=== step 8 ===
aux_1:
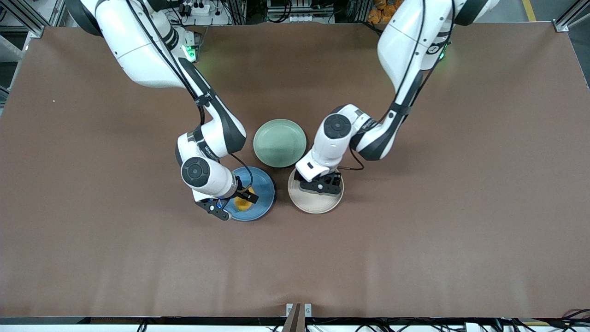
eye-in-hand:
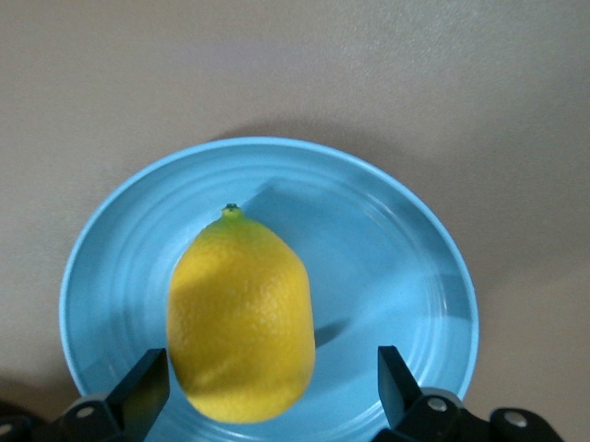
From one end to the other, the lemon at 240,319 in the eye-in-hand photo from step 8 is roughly 3.2 inches.
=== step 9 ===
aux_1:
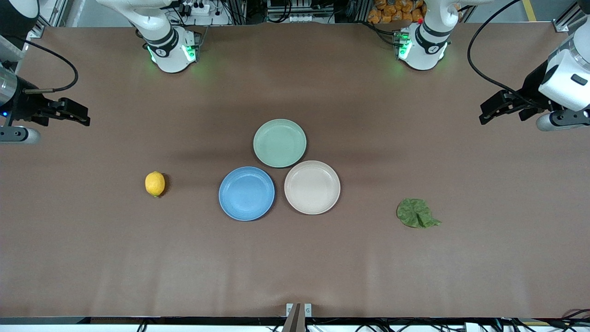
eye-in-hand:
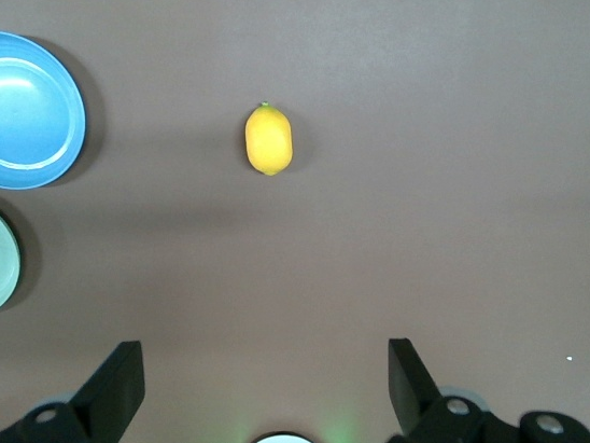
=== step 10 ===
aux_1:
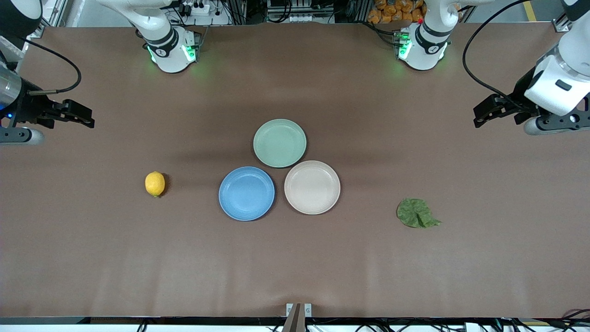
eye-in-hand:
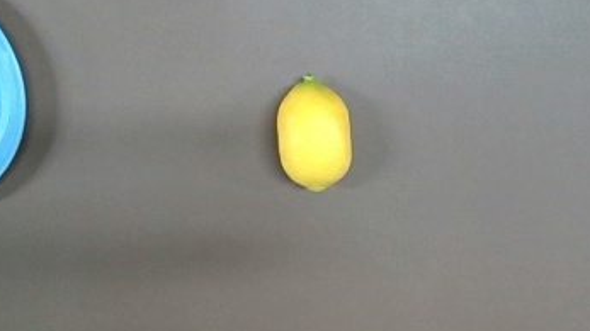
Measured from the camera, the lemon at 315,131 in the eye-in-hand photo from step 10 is 20.0 inches away.
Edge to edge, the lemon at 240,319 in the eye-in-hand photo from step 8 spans 2.2 inches.
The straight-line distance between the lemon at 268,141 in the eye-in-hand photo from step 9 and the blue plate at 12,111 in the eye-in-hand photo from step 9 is 13.4 inches.
